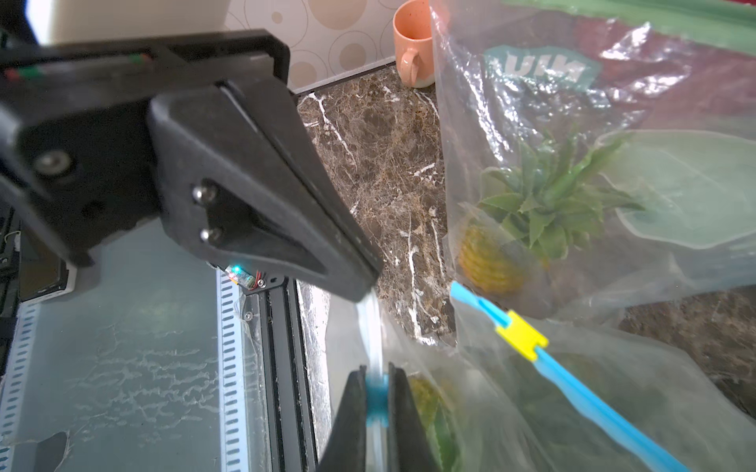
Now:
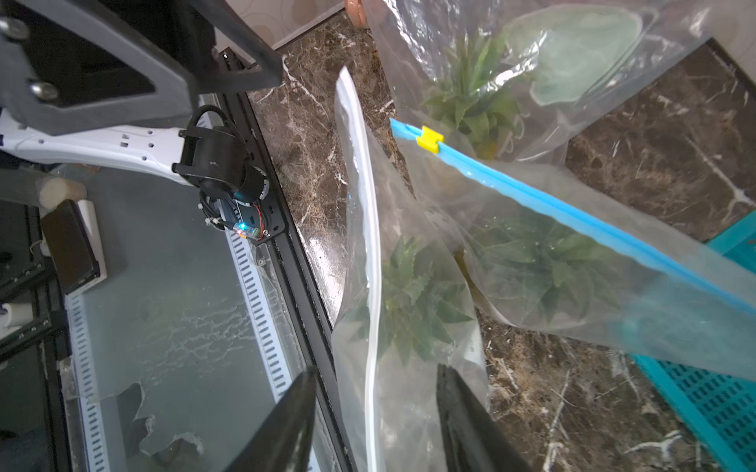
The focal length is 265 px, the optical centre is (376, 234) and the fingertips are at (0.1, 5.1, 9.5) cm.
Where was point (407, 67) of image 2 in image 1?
[477, 160]
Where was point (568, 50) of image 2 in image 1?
[689, 180]
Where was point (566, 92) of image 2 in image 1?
[682, 232]
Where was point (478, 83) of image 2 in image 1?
[563, 194]
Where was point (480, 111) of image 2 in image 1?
[556, 225]
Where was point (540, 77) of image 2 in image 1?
[642, 203]
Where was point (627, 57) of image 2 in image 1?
out of view
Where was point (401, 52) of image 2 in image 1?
[473, 143]
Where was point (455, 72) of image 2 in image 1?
[541, 180]
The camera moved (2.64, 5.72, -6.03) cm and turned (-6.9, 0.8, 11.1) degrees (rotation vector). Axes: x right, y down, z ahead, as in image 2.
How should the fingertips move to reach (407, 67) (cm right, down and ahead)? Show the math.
Same point in image 1: (477, 160)
Lens distortion: small
Without the rotation = (477, 160) rotated by (6.9, -0.8, -11.1) degrees = (457, 106)
Shift in x = 457 − 407 = 50 px
Pixels from centre = 457 − 376 = 81 px
Depth = (focal length × move right − pixels from centre × move ahead) ÷ shift = (265 × 2.64 − 81 × (-6.03)) ÷ 50 = (699.6 − (-488.43)) ÷ 50 = 1188.03 ÷ 50 = 23.8 cm
Right of the camera ≈ 2.8 cm
Down from the camera ≈ -14.0 cm
From the fingertips = (right, down, depth) − fingertips = (2.8, -14.0, 23.8) − (0.1, 5.1, 9.5) = (2.7, -19.1, 14.3) cm
Between the fingers? no
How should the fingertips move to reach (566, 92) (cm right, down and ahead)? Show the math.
Same point in image 1: (682, 232)
Lens distortion: small
Without the rotation = (682, 232) rotated by (6.9, -0.8, -11.1) degrees = (671, 141)
Shift in x = 671 − 566 = 105 px
Pixels from centre = 671 − 376 = 295 px
Depth = (focal length × move right − pixels from centre × move ahead) ÷ shift = (265 × 2.64 − 295 × (-6.03)) ÷ 105 = (699.6 − (-1778.85)) ÷ 105 = 2478.45 ÷ 105 = 23.6 cm
Right of the camera ≈ 16.9 cm
Down from the camera ≈ -11.9 cm
From the fingertips = (right, down, depth) − fingertips = (16.9, -11.9, 23.6) − (0.1, 5.1, 9.5) = (16.8, -17.0, 14.1) cm
Between the fingers? no
